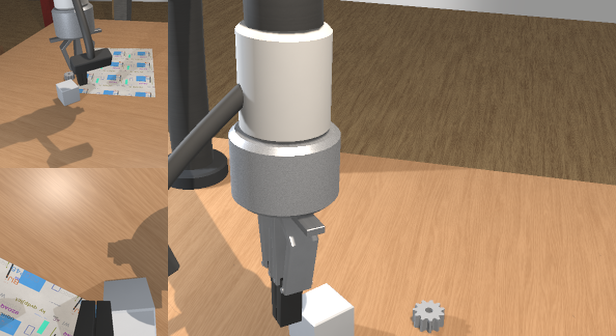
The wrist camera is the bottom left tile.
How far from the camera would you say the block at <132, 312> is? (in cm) 15.3 cm
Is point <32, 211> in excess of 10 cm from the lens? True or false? True
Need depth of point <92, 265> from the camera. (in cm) 18.9 cm
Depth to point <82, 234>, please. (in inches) 6.8 in
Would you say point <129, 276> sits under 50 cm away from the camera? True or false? True
